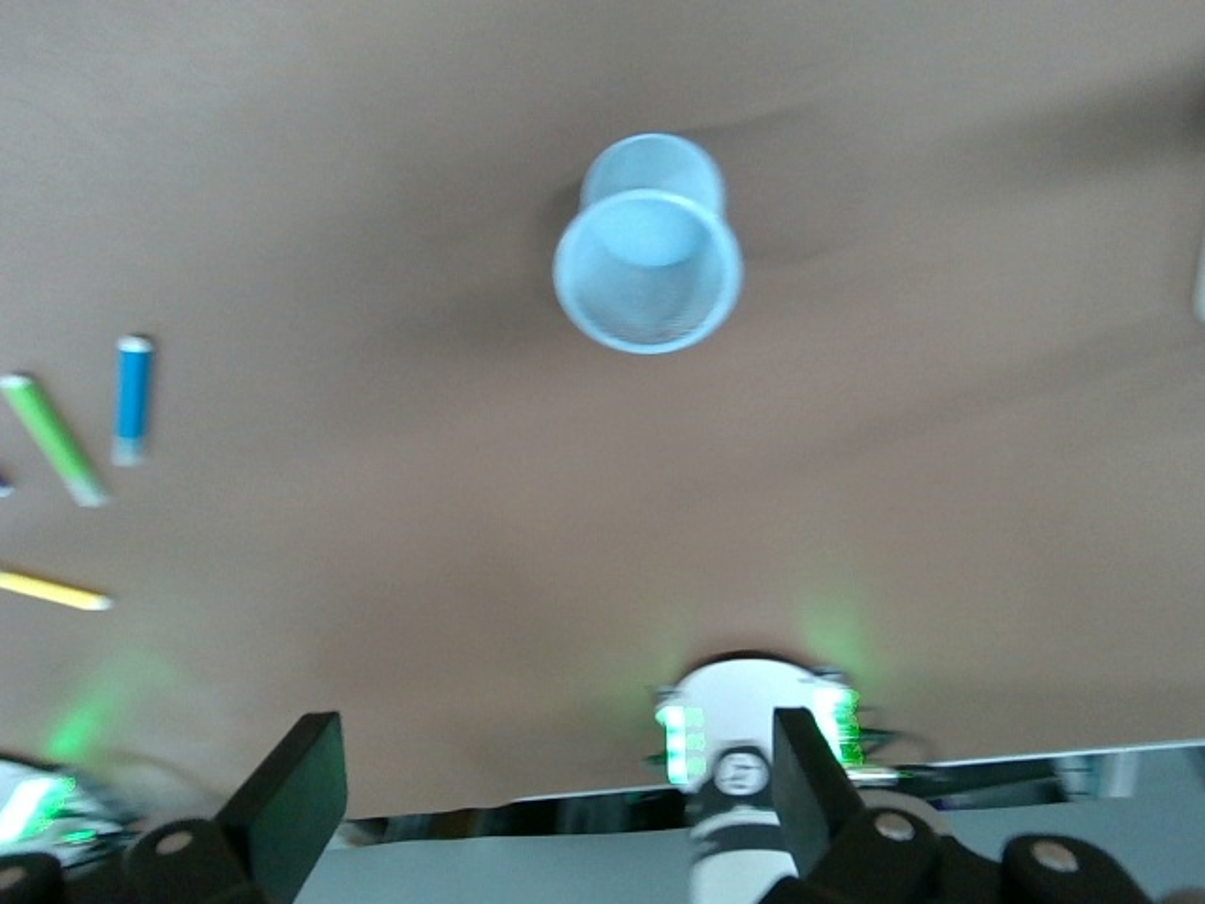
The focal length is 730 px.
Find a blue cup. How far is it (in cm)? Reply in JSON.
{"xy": [646, 268], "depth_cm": 45.4}
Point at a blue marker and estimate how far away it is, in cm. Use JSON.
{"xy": [136, 353], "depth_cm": 53.2}
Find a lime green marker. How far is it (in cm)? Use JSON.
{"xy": [19, 387], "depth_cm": 56.1}
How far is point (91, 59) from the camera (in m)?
0.415
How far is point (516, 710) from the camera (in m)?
0.809
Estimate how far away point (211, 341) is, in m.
0.530
